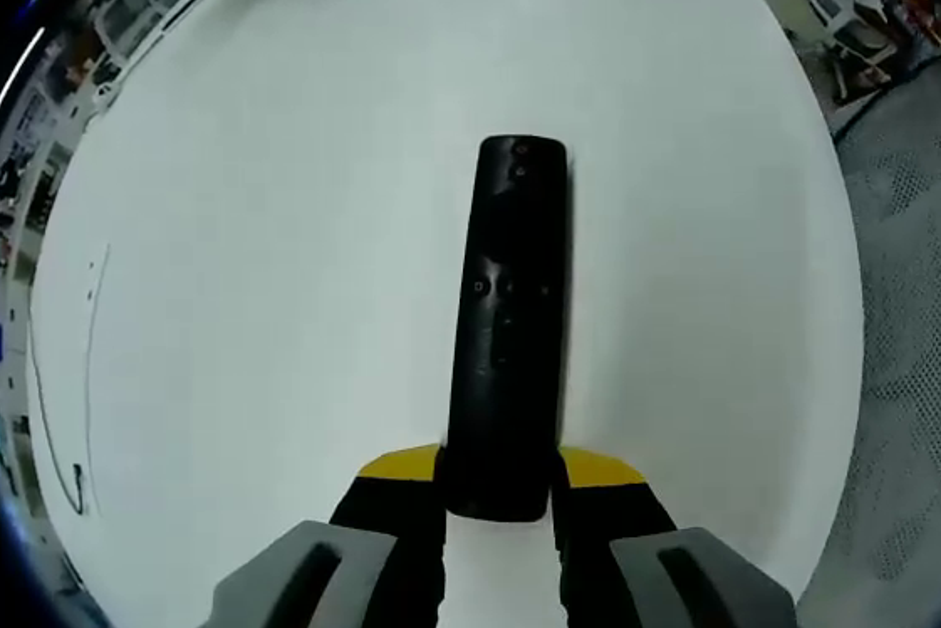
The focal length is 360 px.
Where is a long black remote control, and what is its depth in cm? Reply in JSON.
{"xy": [512, 318], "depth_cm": 11.7}
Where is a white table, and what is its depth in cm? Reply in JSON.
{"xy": [287, 173], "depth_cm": 16.6}
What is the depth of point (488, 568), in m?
0.110
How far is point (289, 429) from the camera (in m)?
0.129
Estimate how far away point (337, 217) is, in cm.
15.6
